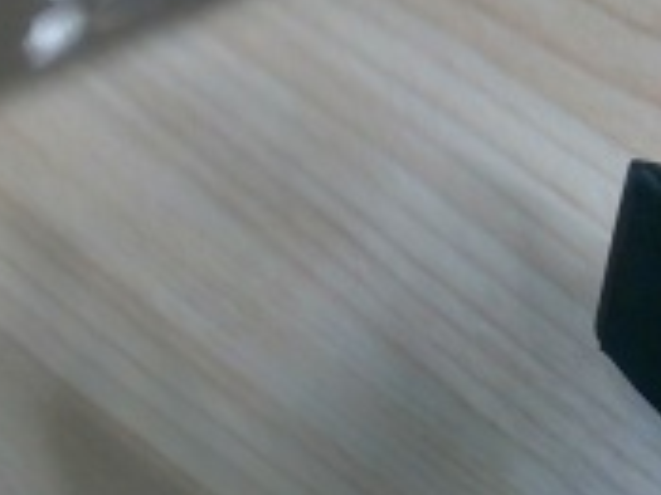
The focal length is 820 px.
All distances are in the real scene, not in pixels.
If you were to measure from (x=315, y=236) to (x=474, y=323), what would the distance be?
0.027 meters

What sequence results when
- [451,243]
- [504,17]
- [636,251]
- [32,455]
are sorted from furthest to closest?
[504,17], [451,243], [32,455], [636,251]

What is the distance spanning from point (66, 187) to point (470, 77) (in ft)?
0.245

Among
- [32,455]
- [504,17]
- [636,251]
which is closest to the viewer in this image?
[636,251]

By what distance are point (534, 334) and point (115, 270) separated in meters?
0.065

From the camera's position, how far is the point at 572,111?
151 mm

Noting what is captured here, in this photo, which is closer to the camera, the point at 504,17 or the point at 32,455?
the point at 32,455

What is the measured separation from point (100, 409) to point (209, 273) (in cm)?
2.7

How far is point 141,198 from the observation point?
134mm

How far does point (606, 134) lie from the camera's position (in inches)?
5.90

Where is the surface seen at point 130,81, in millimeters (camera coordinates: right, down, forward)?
(-36, -30, 144)

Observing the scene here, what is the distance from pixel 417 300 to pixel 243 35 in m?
0.059

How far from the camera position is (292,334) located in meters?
0.127

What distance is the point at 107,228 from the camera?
0.429ft

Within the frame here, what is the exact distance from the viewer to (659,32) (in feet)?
0.530

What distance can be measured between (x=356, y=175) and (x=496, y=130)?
1.05 inches

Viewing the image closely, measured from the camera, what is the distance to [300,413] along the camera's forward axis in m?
0.122

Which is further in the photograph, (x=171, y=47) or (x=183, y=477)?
(x=171, y=47)

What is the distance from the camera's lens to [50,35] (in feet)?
0.478

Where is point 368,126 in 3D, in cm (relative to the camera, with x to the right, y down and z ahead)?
(0.6, -2.1, 14.5)

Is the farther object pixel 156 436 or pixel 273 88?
pixel 273 88

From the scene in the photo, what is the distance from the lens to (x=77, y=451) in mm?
116

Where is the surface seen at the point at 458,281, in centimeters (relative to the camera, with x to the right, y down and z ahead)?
(1.9, 0.5, 13.4)
